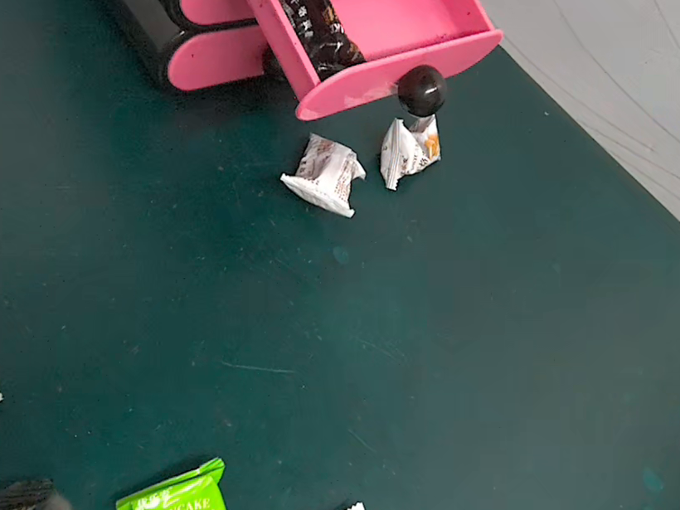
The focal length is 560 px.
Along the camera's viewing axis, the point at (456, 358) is 39.7 cm out.
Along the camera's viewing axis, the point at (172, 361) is 32.6 cm out.
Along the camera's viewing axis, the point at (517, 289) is 45.2 cm out.
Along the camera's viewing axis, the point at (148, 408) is 30.9 cm out.
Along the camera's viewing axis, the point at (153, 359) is 32.2 cm out.
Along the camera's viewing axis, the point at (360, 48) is 35.3 cm out.
